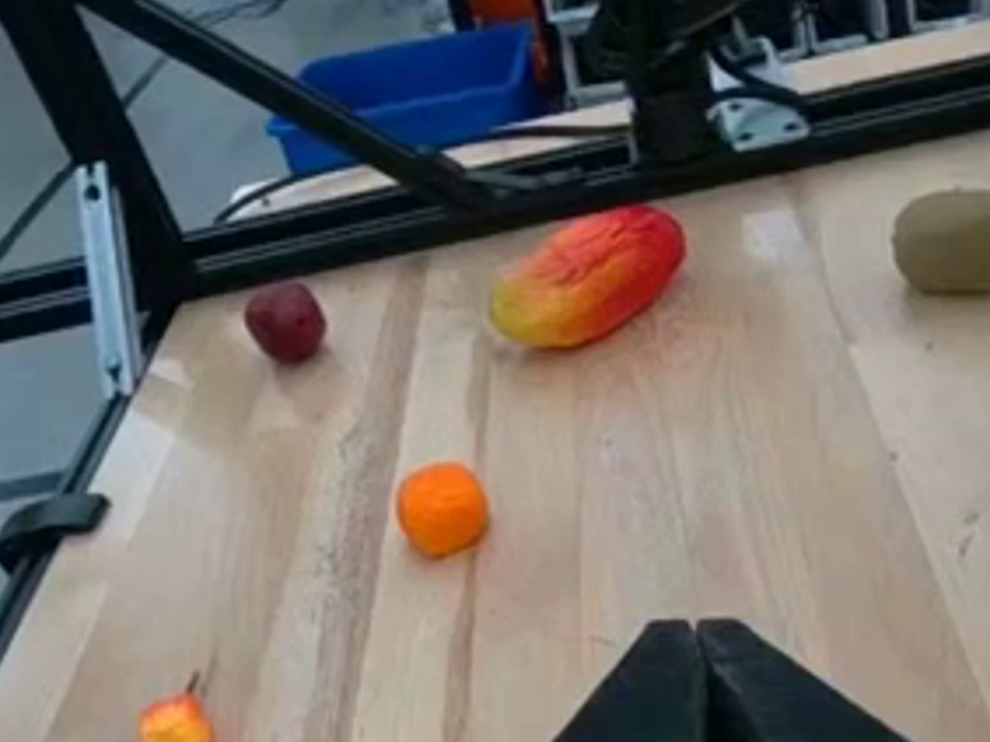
If the large red-yellow oblong fruit at x=592, y=278 and the brown oval toy fruit at x=967, y=232 swapped places, would the large red-yellow oblong fruit at x=592, y=278 end up farther right in the picture?
A: no B: yes
B
To tow the large red-yellow oblong fruit at x=592, y=278 over to the brown oval toy fruit at x=967, y=232, which way should the robot drag it, left or right?
A: left B: right
B
